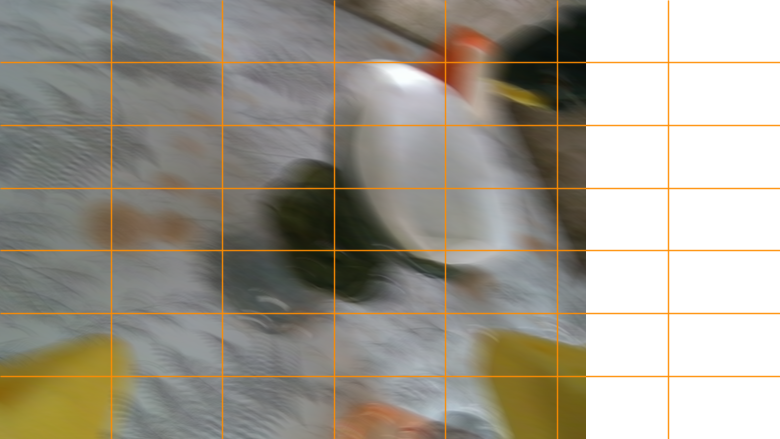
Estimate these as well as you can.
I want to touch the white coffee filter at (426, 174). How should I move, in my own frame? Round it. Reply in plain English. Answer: Roughly 0.07 m to the right, 0.00 m up and 0.13 m forward.
